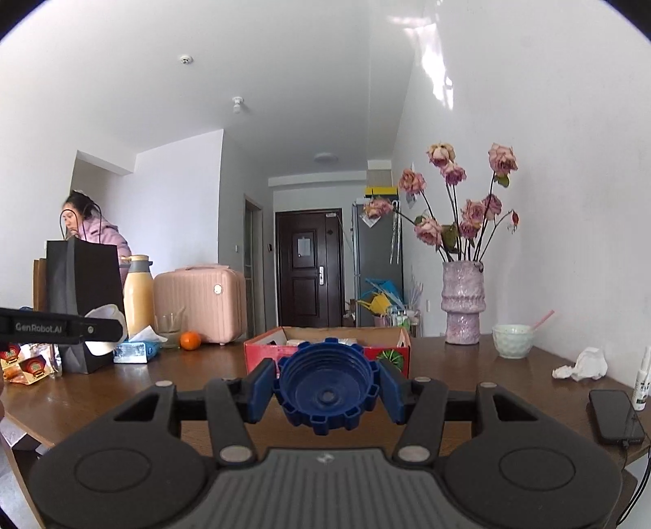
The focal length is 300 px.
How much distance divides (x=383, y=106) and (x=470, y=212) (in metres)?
2.393

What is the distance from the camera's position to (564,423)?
28.3 cm

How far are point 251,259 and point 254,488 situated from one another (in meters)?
4.512

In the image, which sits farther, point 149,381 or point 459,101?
point 459,101

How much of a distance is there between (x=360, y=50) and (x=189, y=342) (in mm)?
2267

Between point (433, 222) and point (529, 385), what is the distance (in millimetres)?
427

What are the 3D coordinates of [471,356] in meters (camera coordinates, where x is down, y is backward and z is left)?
(0.149, -0.658, -0.346)

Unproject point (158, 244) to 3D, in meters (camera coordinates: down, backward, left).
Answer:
(-0.573, -3.064, 1.939)

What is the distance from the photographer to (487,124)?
2.828ft

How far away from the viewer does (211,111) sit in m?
2.518

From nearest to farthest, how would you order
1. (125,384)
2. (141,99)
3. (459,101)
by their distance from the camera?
(125,384), (459,101), (141,99)

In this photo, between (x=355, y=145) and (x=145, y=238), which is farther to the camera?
(x=355, y=145)

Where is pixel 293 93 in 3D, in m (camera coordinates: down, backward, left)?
(-1.860, -2.358, 0.315)

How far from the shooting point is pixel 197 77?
1.916 metres

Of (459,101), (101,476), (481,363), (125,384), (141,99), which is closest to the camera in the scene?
(101,476)

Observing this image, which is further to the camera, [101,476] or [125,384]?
[125,384]

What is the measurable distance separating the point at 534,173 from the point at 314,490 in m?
0.891

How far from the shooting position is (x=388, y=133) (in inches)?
119.74

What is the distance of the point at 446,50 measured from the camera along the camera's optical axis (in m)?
1.039

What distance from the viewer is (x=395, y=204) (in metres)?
3.302

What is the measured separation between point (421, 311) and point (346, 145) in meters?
2.452

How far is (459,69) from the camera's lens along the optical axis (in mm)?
961

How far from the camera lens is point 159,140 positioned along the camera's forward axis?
2.901m
